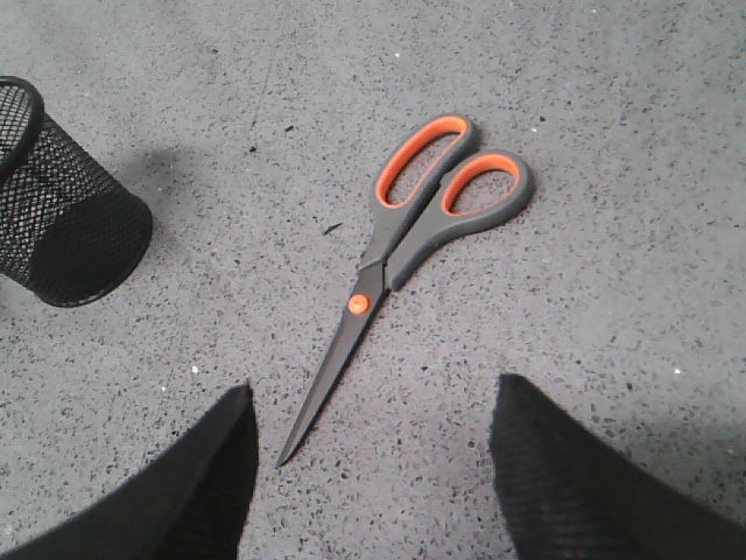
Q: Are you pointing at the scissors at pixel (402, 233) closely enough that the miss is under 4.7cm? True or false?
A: true
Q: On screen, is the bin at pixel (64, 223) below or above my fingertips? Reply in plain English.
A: In the photo, the bin at pixel (64, 223) is above the fingertips.
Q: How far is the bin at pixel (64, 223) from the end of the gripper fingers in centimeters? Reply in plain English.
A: 25.4cm, roughly.
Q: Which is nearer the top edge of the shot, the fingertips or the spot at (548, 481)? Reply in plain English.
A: The fingertips are closer to the top edge than the spot at (548, 481).
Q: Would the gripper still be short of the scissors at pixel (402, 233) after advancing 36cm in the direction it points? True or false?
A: false
